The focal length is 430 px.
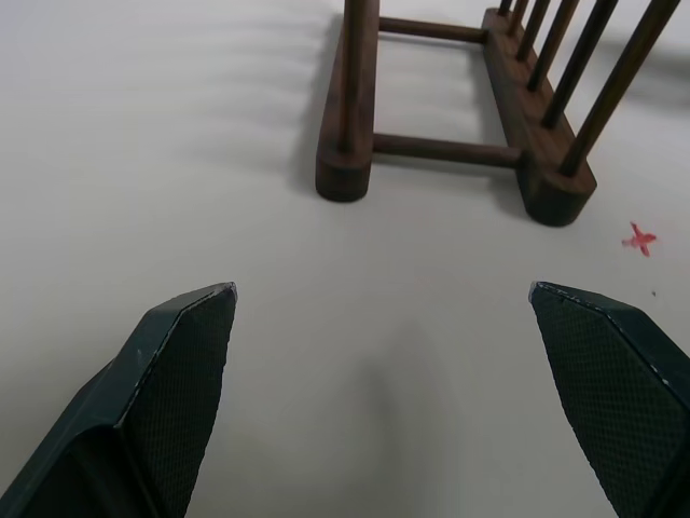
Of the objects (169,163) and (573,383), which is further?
(169,163)

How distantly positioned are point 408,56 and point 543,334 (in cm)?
21.9

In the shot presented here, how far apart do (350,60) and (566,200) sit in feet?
0.317

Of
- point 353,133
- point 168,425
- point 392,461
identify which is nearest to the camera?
point 168,425

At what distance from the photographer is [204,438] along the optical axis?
3.10 inches

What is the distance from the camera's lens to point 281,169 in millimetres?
176

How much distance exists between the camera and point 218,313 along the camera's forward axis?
0.091 meters

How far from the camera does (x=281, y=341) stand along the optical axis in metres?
0.121

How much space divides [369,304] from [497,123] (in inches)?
5.63

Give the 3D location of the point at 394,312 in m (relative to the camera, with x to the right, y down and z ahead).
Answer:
(0.015, 0.016, 0.133)

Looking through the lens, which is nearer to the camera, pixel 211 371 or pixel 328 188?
pixel 211 371

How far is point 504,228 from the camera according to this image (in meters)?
0.165

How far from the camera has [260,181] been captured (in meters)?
0.171

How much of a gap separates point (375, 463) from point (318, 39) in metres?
0.251

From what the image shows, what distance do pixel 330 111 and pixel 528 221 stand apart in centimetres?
9.3

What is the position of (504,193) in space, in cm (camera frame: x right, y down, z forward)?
(6.7, -2.8, 18.0)

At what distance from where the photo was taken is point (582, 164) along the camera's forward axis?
16.9 cm

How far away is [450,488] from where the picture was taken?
10.1 centimetres

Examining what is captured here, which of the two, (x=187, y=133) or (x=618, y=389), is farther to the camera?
(x=187, y=133)

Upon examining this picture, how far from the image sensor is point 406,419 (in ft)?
0.367

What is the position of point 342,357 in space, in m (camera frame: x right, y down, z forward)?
(-0.001, 0.028, 0.121)

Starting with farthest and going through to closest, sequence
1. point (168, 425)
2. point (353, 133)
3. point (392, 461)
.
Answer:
point (353, 133)
point (392, 461)
point (168, 425)
